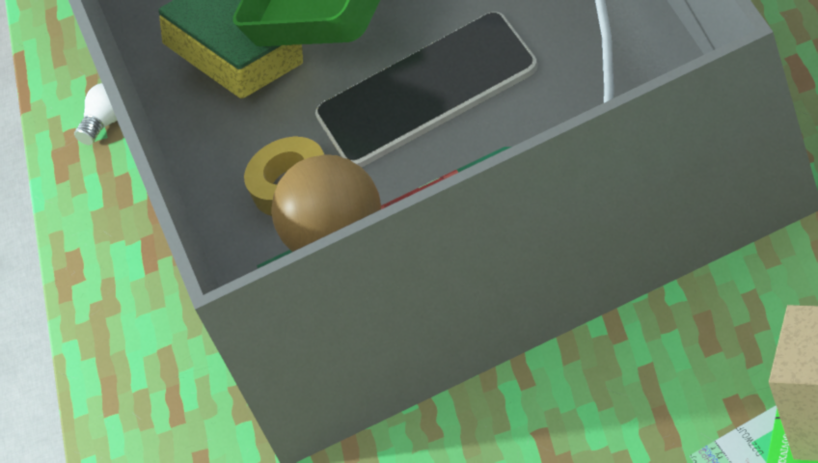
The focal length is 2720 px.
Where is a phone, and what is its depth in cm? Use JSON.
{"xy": [426, 89], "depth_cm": 199.2}
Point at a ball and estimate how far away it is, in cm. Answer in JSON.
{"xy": [321, 199], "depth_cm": 175.6}
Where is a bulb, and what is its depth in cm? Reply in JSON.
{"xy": [95, 115], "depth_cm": 206.3}
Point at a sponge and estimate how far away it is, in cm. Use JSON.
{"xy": [223, 45], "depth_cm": 202.7}
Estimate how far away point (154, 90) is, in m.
2.093
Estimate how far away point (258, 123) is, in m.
2.034
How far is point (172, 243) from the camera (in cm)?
173.3
